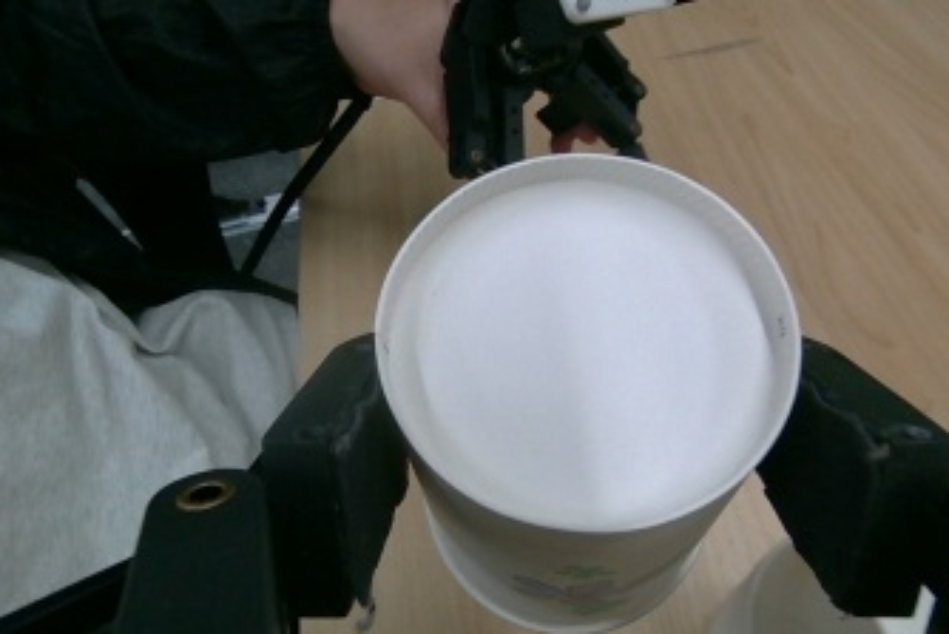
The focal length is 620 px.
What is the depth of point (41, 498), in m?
0.289
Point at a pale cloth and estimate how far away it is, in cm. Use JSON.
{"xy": [92, 405], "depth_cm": 32.4}
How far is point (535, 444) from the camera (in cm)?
8.0
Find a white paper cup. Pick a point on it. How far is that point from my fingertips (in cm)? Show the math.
Where the fingertips would meet: at (576, 377), depth ≈ 11.2 cm
White paper cup: at (589, 334), depth ≈ 8.6 cm
Ahead = object depth - fingertip depth = 8.6 - 11.2 = -2.6 cm
Right of the fingertips ≈ 0.0 cm
Down from the fingertips ≈ -0.7 cm
Total distance = √(ahead² + right² + down²) = √((-2.6)² + 0.0² + (-0.7)²) = 2.7 cm
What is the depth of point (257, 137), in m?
0.378
